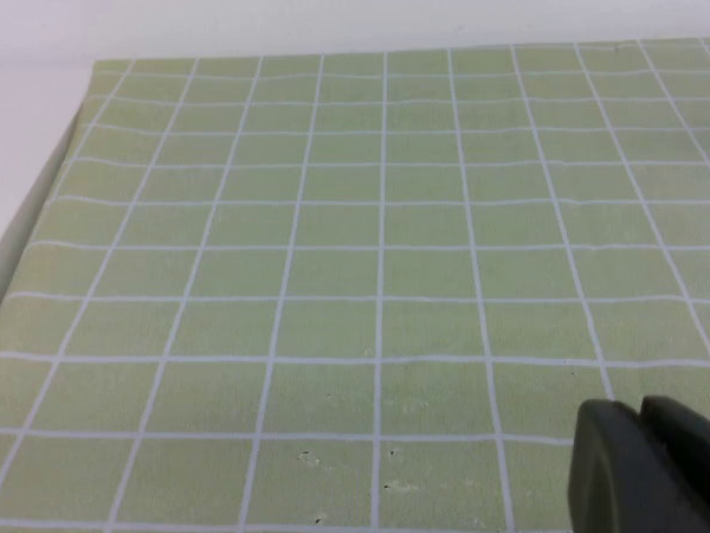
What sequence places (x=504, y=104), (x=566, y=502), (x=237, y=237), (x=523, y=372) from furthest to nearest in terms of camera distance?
1. (x=504, y=104)
2. (x=237, y=237)
3. (x=523, y=372)
4. (x=566, y=502)

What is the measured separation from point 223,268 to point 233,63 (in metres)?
0.241

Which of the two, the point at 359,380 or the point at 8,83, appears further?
the point at 8,83

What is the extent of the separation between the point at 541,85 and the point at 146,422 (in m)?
0.353

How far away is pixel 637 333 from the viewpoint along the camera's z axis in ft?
1.093

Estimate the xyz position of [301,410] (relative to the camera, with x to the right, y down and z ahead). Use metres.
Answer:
(-0.023, 0.063, 0.311)

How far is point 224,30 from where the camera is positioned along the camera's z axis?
0.566m

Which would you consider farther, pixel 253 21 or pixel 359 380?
pixel 253 21

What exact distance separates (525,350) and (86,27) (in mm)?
438

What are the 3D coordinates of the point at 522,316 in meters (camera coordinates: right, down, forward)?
(0.081, 0.024, 0.345)

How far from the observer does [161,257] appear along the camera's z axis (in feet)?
1.292

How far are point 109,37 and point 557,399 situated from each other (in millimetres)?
455

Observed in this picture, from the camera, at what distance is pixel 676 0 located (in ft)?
1.775

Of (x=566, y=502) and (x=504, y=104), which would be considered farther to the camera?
(x=504, y=104)

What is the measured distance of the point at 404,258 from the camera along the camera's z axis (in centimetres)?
38.1

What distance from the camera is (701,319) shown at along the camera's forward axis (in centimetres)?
33.8

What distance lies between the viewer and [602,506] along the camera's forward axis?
0.313 feet

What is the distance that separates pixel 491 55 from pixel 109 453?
1.306 feet

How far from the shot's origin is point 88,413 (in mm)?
317

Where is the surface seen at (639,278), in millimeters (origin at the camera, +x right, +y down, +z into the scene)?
(142, 6, 360)

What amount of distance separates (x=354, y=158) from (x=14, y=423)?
0.247 meters

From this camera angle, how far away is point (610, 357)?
0.324m

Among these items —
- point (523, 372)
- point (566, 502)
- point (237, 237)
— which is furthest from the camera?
point (237, 237)
